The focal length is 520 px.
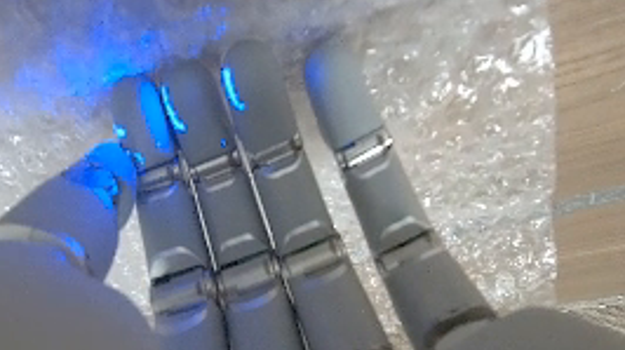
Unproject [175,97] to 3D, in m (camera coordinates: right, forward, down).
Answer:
(-0.034, 0.128, -0.017)

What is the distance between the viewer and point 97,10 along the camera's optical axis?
0.117m

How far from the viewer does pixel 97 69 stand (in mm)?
129

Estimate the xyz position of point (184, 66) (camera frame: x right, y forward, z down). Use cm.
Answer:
(-3.2, 12.9, -2.4)

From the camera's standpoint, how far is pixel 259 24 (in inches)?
5.01

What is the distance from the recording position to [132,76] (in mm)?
130

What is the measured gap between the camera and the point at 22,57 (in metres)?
0.124

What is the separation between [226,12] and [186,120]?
0.024m

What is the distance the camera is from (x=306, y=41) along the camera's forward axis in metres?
0.134

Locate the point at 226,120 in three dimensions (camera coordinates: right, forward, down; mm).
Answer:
(-22, 131, -12)

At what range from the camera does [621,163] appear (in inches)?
9.76

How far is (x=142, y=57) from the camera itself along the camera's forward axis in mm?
128

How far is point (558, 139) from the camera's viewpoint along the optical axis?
22.0cm
